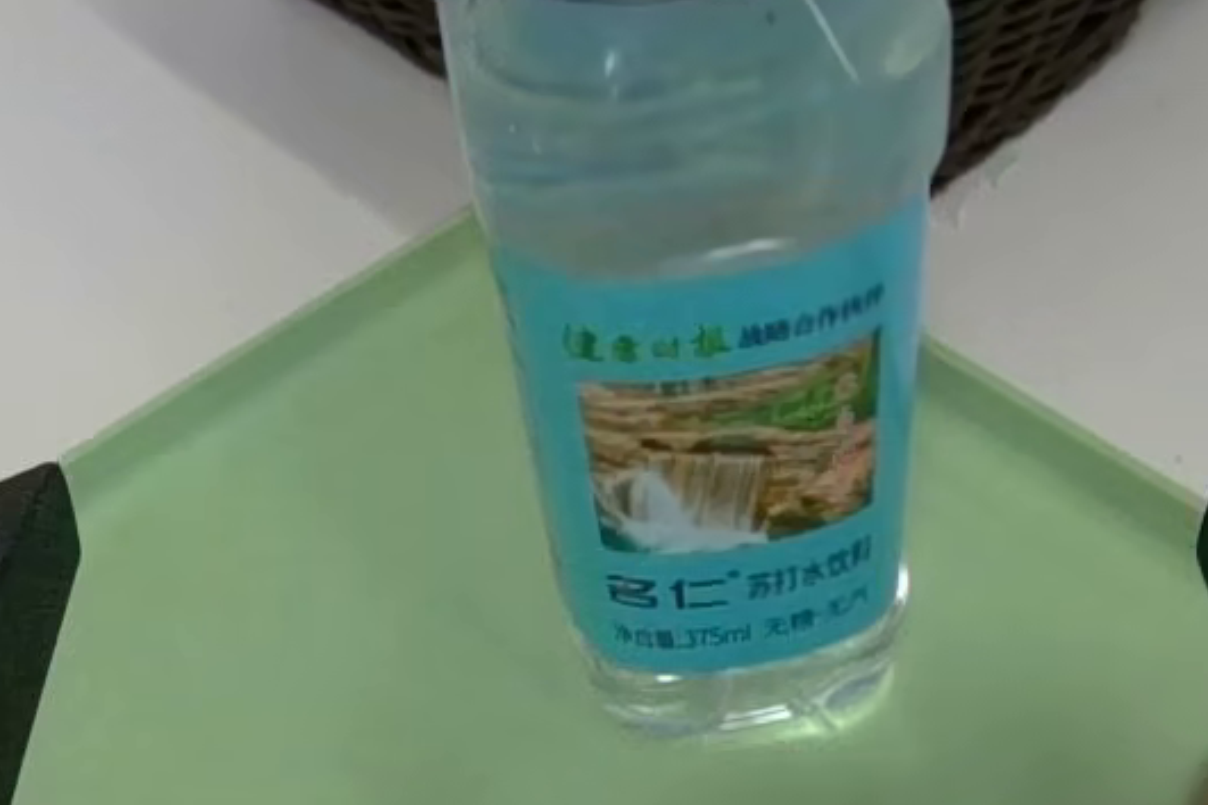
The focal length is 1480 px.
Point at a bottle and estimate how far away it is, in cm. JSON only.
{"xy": [690, 1], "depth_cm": 15.8}
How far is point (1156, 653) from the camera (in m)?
0.260
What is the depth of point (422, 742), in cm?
27.1
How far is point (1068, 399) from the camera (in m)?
0.303
